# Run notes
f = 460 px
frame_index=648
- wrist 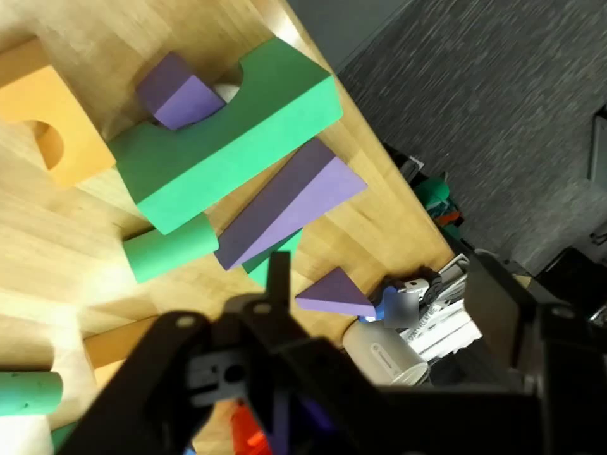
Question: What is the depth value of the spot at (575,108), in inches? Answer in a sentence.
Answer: The spot at (575,108) appears at a camera distance of 125.0 inches.

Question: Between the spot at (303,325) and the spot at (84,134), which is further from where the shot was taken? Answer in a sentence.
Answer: Seen from the camera, of the spot at (84,134) and the spot at (303,325) the further one is the spot at (303,325).

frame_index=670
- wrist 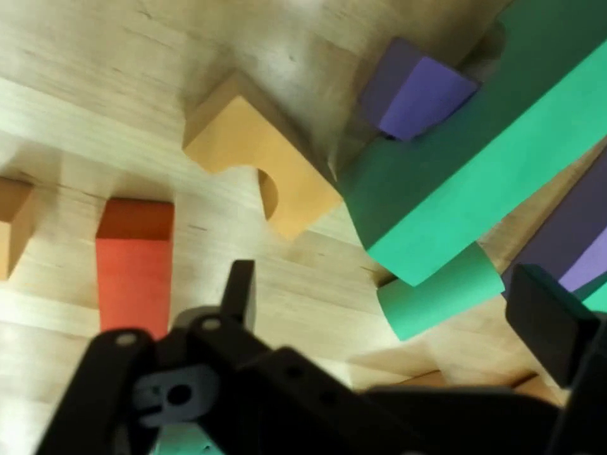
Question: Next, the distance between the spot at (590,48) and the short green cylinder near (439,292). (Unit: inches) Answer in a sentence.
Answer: The spot at (590,48) and the short green cylinder near (439,292) are 6.6 inches apart.

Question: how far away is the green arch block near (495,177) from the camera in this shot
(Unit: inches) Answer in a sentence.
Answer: The distance from the camera to the green arch block near (495,177) comes out to 7.3 inches.

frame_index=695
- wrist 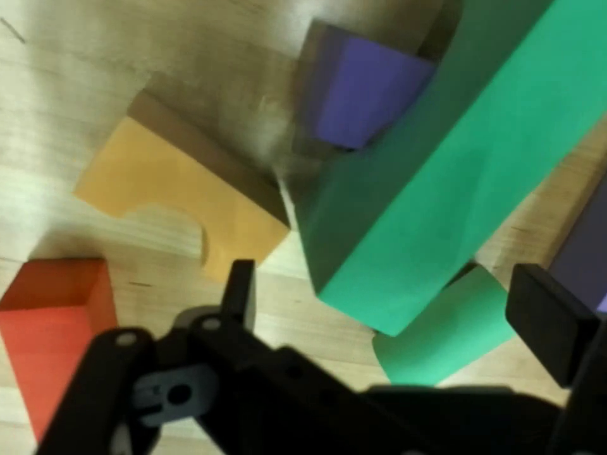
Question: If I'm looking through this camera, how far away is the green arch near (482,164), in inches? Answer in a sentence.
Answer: The range from the camera to the green arch near (482,164) is 5.3 inches.

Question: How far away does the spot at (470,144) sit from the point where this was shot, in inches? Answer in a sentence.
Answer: From where the picture was taken, the spot at (470,144) is about 5.2 inches away.

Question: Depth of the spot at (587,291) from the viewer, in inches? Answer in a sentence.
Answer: The camera is separated from the spot at (587,291) by 9.4 inches.

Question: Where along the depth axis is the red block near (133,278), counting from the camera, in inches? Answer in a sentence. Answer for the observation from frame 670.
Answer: The red block near (133,278) lies at roughly 9.5 inches from the camera.

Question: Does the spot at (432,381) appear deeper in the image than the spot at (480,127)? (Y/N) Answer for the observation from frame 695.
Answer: Y

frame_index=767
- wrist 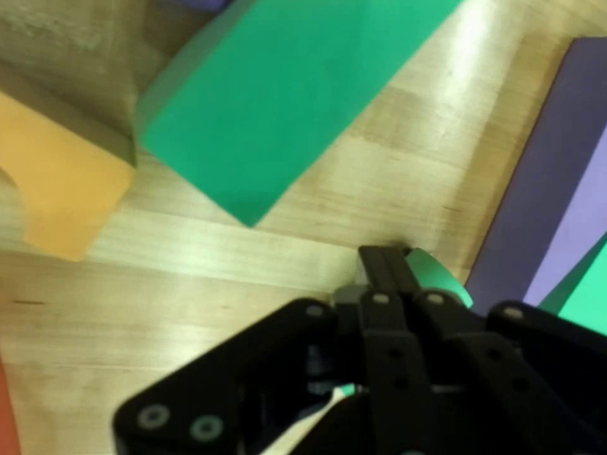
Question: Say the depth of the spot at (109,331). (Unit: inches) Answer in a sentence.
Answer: In this image, the depth of the spot at (109,331) is roughly 8.0 inches.

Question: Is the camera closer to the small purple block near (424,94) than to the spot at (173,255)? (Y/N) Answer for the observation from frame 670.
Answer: Y

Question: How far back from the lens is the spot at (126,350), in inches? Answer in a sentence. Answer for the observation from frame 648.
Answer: The camera is separated from the spot at (126,350) by 17.8 inches.

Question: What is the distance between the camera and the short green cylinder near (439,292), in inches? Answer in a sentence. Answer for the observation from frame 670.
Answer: The depth of the short green cylinder near (439,292) is 11.6 inches.

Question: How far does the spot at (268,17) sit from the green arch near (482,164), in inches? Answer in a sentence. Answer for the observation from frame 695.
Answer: The actual distance between the green arch near (482,164) and the spot at (268,17) is close to 4.0 inches.

